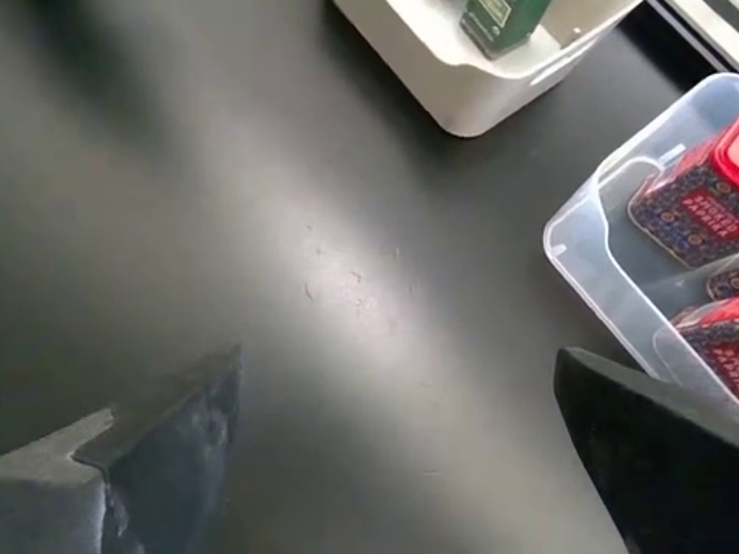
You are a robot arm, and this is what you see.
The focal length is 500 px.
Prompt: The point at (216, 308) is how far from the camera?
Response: About 31 centimeters

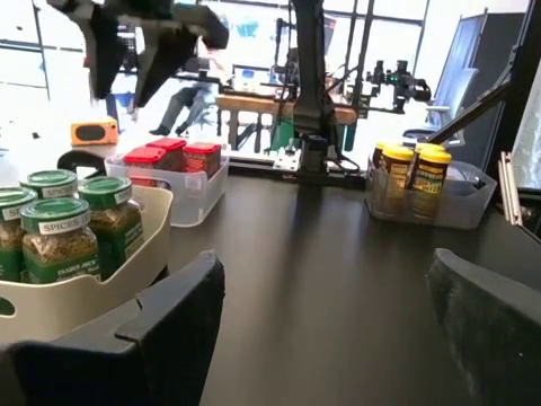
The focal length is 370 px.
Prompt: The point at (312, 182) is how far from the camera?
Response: About 74 centimeters

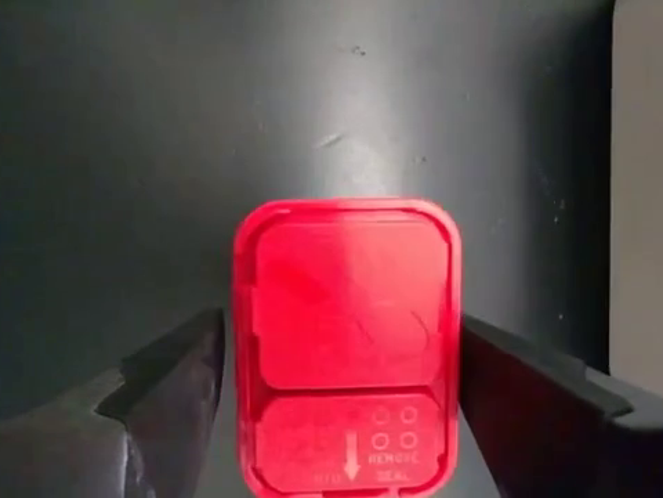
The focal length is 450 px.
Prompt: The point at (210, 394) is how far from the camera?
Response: About 9 centimeters

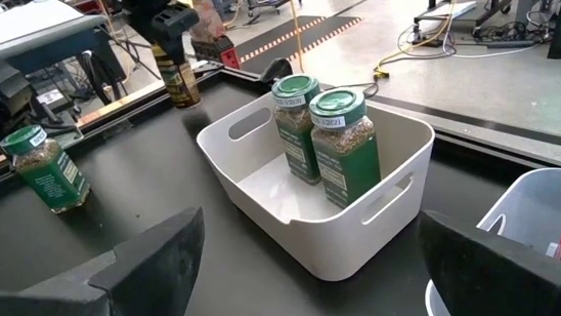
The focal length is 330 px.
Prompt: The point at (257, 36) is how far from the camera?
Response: About 365 centimeters

